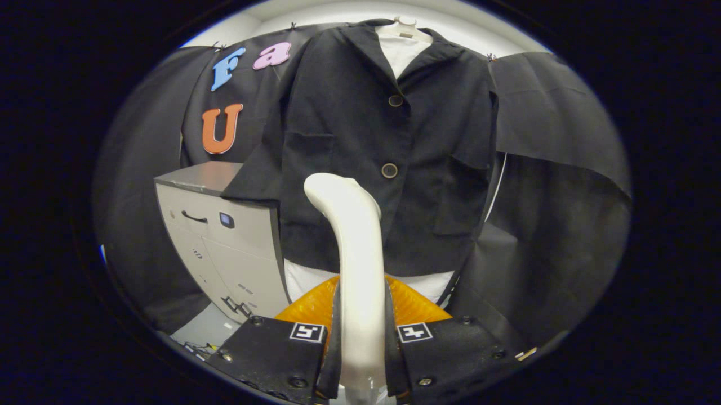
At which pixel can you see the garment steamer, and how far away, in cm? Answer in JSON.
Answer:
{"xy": [352, 253], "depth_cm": 11.4}

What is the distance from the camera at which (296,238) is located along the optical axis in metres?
0.273

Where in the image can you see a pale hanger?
[407,28]

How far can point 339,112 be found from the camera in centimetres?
23.2

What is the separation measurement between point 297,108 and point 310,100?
2.6 cm

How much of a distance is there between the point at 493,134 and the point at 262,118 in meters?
0.865

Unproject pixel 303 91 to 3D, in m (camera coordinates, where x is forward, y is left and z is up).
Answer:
(0.228, 0.102, 0.211)

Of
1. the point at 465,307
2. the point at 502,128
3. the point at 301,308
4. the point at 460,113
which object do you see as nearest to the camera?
the point at 301,308

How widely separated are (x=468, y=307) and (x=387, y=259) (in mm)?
1006

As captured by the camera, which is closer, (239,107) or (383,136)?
(383,136)

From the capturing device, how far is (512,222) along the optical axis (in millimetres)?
640

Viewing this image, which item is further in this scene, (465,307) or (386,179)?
(465,307)

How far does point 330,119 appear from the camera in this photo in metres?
0.235

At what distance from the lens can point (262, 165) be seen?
29.3cm

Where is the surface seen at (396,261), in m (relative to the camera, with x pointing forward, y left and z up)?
(0.287, -0.052, -0.111)

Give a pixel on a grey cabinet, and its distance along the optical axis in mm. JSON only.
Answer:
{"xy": [225, 236], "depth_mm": 325}

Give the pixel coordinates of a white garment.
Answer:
(401, 54)

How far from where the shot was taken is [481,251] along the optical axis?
825 millimetres

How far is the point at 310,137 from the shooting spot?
0.792 feet

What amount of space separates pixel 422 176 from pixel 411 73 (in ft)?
0.665

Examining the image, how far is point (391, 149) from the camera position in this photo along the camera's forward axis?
0.243 meters

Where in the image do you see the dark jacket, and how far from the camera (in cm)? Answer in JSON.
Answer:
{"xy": [388, 145], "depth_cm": 24.1}
